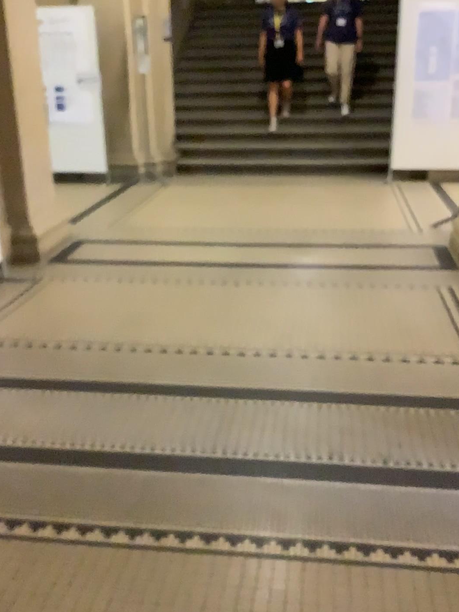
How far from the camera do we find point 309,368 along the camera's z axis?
3369mm

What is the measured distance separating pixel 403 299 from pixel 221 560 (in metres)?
2.56

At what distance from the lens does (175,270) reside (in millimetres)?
4879

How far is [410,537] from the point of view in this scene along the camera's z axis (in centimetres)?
217

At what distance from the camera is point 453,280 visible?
15.2 feet

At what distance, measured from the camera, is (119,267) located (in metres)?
4.96

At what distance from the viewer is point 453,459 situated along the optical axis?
8.53 ft

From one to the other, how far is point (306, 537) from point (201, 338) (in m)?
1.69

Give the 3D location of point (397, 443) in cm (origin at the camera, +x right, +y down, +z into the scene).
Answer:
(65, 53, 271)

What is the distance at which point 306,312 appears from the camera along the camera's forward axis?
4076mm

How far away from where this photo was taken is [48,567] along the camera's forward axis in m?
2.08

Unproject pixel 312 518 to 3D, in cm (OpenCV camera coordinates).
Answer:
(27, 68, 227)

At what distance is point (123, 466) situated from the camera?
2579 millimetres

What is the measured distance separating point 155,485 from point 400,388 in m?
1.27

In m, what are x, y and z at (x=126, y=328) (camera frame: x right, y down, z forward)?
(-0.57, 0.13, 3.88)

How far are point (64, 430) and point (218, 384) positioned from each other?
74 centimetres
